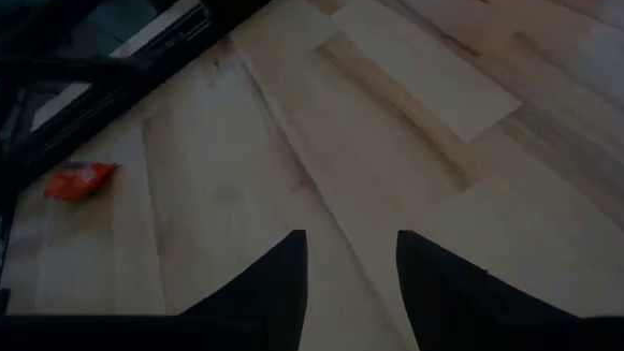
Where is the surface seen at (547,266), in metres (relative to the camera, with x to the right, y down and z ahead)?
(0.112, 0.043, 0.160)

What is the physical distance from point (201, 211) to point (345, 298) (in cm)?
14.5

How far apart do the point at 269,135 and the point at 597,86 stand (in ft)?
0.732

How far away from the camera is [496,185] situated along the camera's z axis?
190mm

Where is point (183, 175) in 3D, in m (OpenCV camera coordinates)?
(-0.116, 0.000, 0.317)

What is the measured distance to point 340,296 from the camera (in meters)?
0.197

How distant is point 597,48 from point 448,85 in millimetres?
86

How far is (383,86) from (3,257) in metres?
0.437

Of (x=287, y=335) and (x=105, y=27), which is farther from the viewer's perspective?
(x=105, y=27)

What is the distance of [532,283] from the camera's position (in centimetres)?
15.9

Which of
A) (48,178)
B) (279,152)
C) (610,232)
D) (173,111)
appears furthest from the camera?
(48,178)

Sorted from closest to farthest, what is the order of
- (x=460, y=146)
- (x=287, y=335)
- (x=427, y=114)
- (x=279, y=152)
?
(x=287, y=335) → (x=460, y=146) → (x=427, y=114) → (x=279, y=152)

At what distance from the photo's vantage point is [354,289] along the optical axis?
0.195 metres

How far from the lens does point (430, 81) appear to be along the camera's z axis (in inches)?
9.76

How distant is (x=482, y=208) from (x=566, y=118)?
0.071 m

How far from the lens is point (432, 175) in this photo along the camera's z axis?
210 millimetres

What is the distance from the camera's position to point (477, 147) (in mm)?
207

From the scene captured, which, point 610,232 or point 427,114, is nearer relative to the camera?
point 610,232

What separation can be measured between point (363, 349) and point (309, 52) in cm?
25.7

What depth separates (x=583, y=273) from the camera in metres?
0.153

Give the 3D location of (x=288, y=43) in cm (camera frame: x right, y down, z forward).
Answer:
(-2.3, -13.1, 35.1)

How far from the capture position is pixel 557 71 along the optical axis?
20.8 centimetres

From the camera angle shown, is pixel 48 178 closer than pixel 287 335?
No
